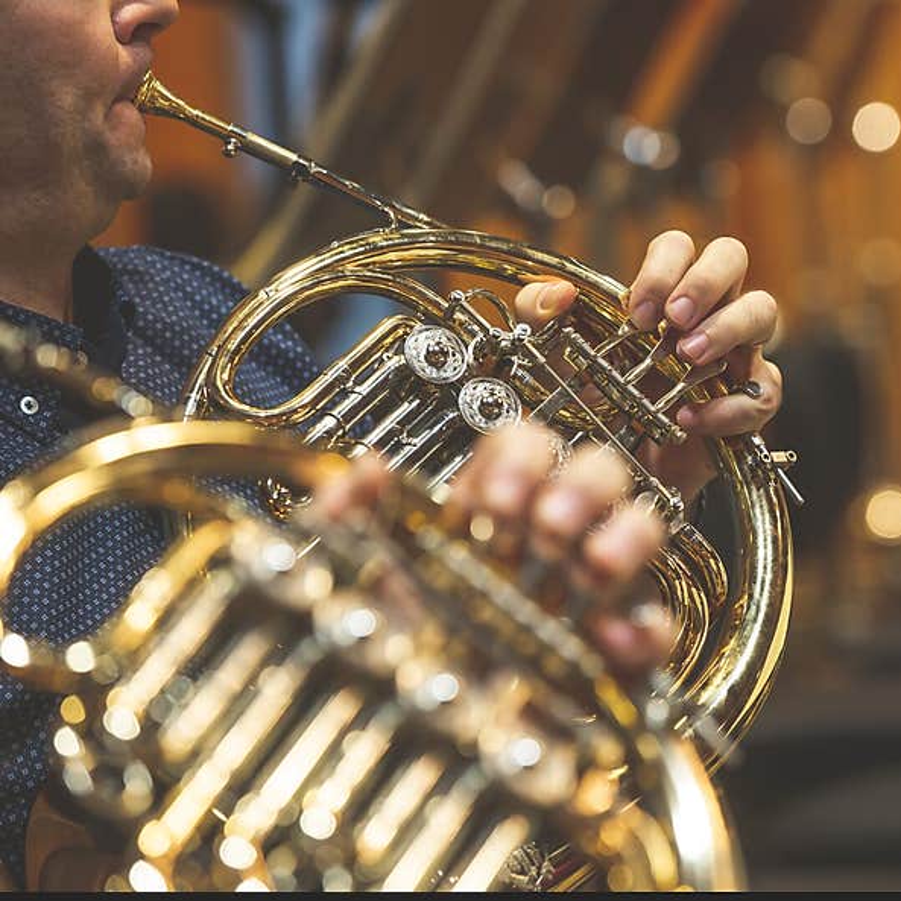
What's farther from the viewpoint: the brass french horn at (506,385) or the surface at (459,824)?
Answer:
the brass french horn at (506,385)
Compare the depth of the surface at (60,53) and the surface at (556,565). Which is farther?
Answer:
the surface at (60,53)
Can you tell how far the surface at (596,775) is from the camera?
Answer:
1.24 meters
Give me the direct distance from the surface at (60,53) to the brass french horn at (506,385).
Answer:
0.31 meters
